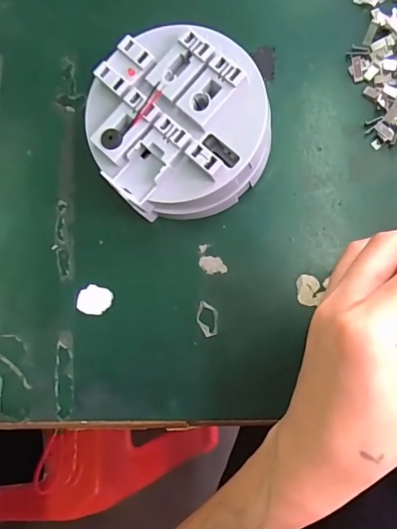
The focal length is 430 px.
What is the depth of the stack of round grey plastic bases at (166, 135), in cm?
25.4
